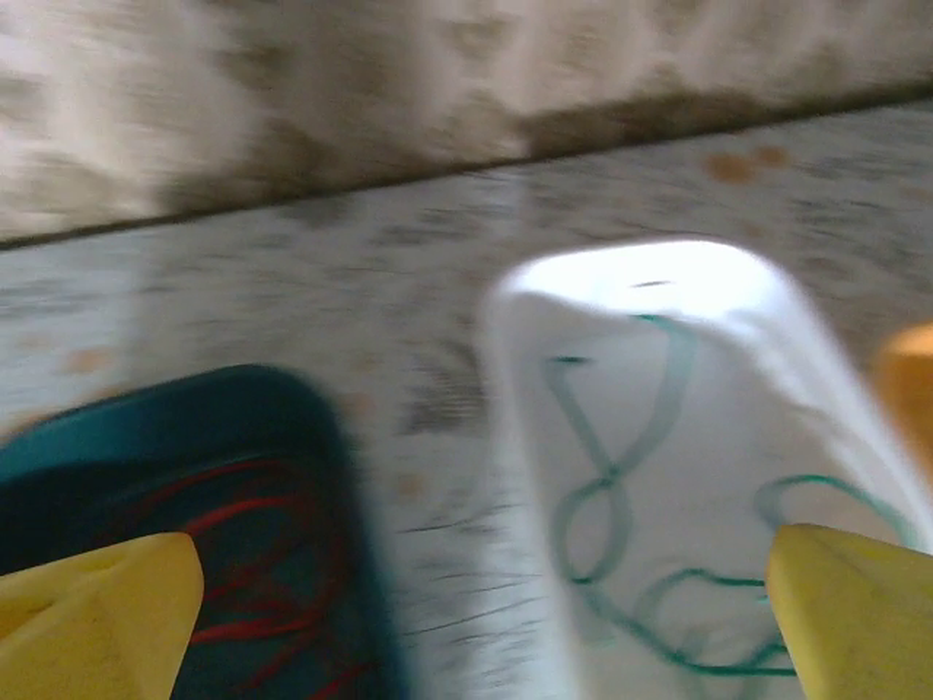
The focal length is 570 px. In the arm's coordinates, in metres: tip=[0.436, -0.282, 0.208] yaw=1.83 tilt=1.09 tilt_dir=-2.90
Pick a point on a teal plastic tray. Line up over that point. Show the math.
Teal plastic tray: pixel (299, 401)
Spot straight below the gripper: (469, 686)
Error right in the image ≈ -0.076 m
Error up in the image ≈ 0.106 m
Image right, in the arm's axes = (cos(yaw), sin(yaw)) = (cos(1.83), sin(1.83)) = (-0.256, 0.967)
Image up, in the arm's axes = (-sin(yaw), cos(yaw)) = (-0.967, -0.256)
Move = error right × image right + error up × image up = -0.076 × (-0.256, 0.967) + 0.106 × (-0.967, -0.256) = (-0.083, -0.101) m
New position = tip + move = (0.436, -0.282) + (-0.083, -0.101) = (0.353, -0.383) m
Length of the move = √((-0.083)² + (-0.101)²) = 0.131 m
Already lined up (within 0.02 m)? 0.131 ≥ 0.02, so no
